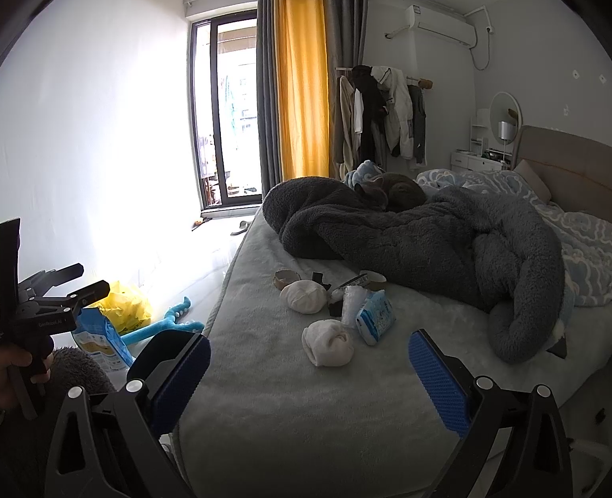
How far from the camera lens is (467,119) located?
1946 millimetres

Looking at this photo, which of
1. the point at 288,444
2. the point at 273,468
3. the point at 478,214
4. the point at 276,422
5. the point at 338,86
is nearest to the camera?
the point at 273,468

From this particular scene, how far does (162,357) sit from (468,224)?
0.859 meters

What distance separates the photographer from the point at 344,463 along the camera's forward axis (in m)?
0.169

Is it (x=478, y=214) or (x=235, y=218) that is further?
(x=235, y=218)

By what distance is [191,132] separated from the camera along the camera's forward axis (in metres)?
2.101

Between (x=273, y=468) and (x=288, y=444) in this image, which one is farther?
(x=288, y=444)

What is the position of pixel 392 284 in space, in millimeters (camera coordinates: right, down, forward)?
(173, 70, 467)

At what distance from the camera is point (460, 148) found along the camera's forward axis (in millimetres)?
2090

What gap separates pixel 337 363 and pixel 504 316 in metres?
0.272

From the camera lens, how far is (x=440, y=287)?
1.351 ft

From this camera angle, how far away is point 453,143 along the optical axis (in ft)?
6.826

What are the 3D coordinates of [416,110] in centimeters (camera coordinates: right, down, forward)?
(94.6, -121.6, 172.2)

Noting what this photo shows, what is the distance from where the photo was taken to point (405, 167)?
2.202 m

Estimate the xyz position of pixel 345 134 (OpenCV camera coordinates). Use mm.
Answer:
(307, -917, 1782)

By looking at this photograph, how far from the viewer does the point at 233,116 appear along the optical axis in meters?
2.172

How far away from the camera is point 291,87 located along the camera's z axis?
1.761 m

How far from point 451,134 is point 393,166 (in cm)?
80.2

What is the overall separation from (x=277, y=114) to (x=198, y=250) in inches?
50.65

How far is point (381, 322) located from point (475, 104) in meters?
2.902

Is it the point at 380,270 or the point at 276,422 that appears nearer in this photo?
the point at 276,422

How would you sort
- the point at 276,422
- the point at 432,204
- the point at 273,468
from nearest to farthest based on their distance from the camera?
the point at 273,468, the point at 276,422, the point at 432,204

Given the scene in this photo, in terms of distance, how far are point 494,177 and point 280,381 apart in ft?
5.303
